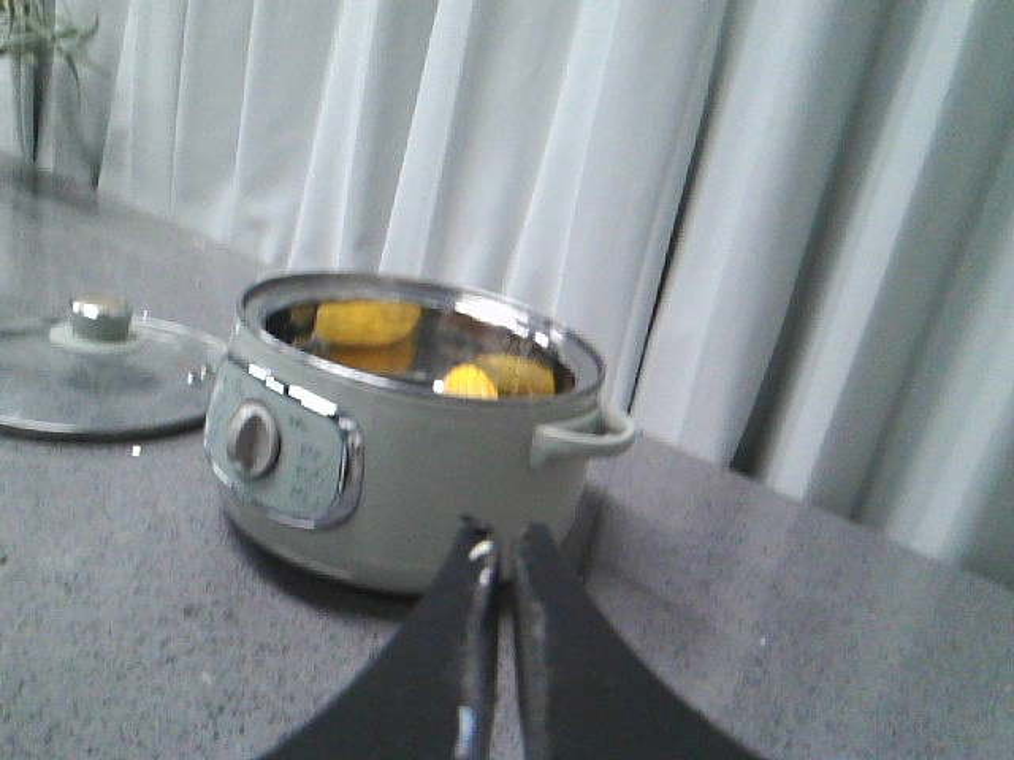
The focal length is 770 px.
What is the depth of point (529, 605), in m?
0.085
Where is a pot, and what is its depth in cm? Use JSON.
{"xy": [385, 407], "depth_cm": 40.0}
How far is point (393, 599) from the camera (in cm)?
45.3
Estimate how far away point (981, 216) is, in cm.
67.1
